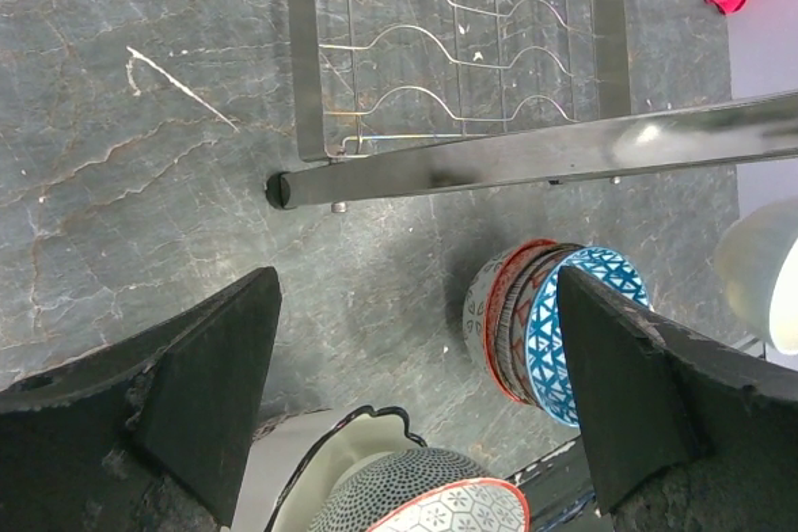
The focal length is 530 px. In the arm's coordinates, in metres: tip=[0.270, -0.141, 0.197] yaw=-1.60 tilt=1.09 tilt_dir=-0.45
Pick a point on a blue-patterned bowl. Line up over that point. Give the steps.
Blue-patterned bowl: pixel (603, 263)
Where the gripper would land: (214, 258)
Error right in the image ≈ 0.224 m
Error up in the image ≈ -0.008 m
Image right, in the arm's axes = (cos(yaw), sin(yaw)) = (cos(-1.60), sin(-1.60)) = (-0.029, -1.000)
Image up, in the arm's axes = (-sin(yaw), cos(yaw)) = (1.000, -0.029)
Move = error right × image right + error up × image up = 0.224 × (-0.029, -1.000) + (-0.008) × (1.000, -0.029) = (-0.014, -0.224) m
New position = tip + move = (0.270, -0.141) + (-0.014, -0.224) = (0.256, -0.365) m
Length of the move = √((-0.014)² + (-0.224)²) = 0.224 m
Lined up to begin with (within 0.02 m)? 0.224 ≥ 0.02, so no
